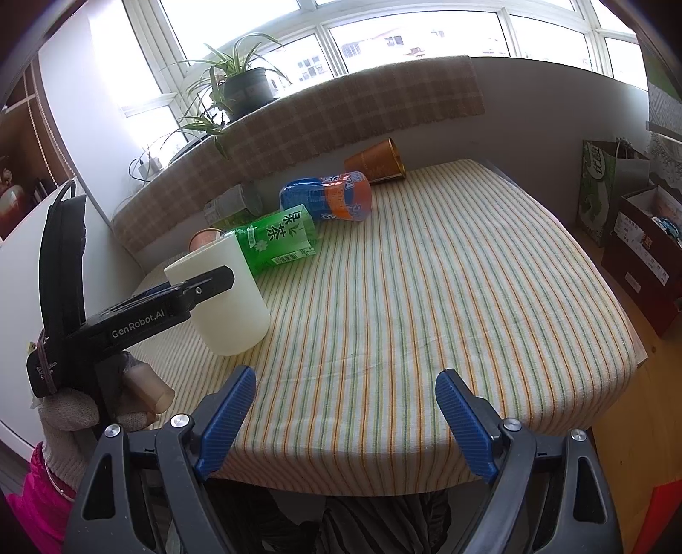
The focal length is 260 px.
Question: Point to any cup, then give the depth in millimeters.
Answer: 232,307, 199 mm

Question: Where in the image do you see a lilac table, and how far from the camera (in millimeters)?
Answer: lilac table not visible

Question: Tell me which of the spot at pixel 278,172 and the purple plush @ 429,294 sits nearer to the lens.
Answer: no purple plush visible

